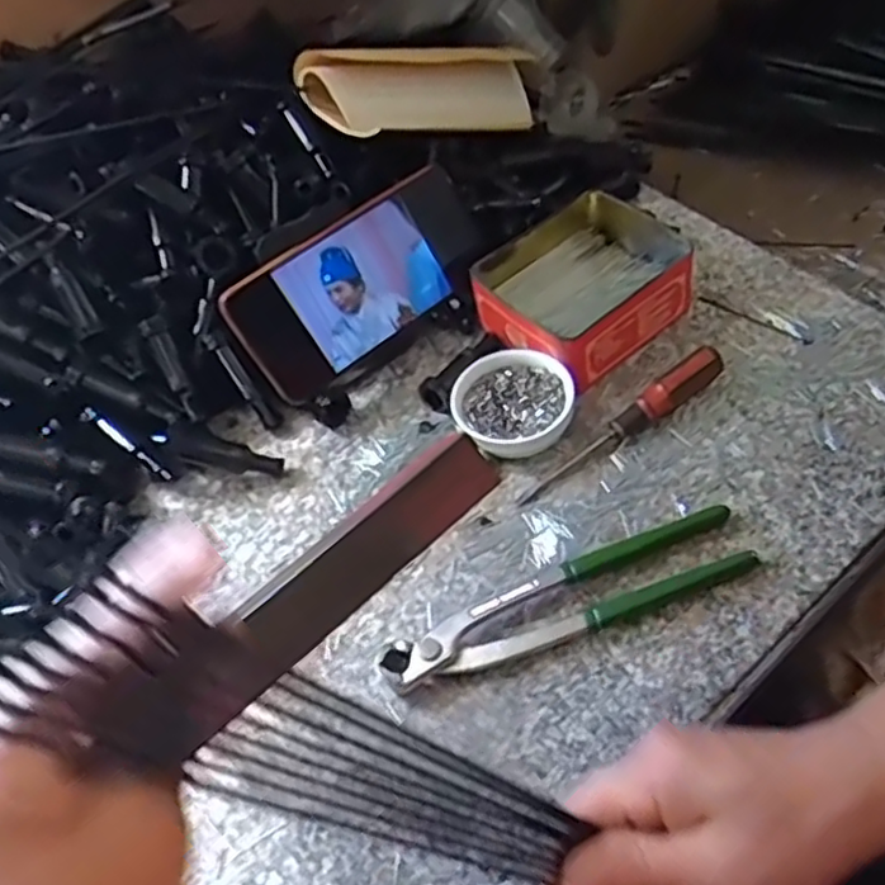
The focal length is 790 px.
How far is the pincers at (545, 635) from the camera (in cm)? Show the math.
Opposite edges: (393, 688), (755, 551)
Real size across the line of sight: about 20.2 cm
Size in the image = sqrt((755 - 393)^2 + (688 - 551)^2) = 387 px
Depth = focal length * real size / size in the image = 790 * 20.2 / 387 = 41.2 cm
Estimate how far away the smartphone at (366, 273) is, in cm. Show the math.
Opposite edges: (252, 358), (474, 222)
Real size across the line of sight: about 16.6 cm
Size in the image = sqrt((474 - 252)^2 + (358 - 222)^2) = 260 px
Depth = focal length * real size / size in the image = 790 * 16.6 / 260 = 50.4 cm
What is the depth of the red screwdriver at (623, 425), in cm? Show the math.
Opposite edges: (516, 505), (720, 354)
Real size across the line of sight: about 15.0 cm
Size in the image = sqrt((720 - 516)^2 + (505 - 354)^2) = 254 px
Depth = focal length * real size / size in the image = 790 * 15.0 / 254 = 46.7 cm
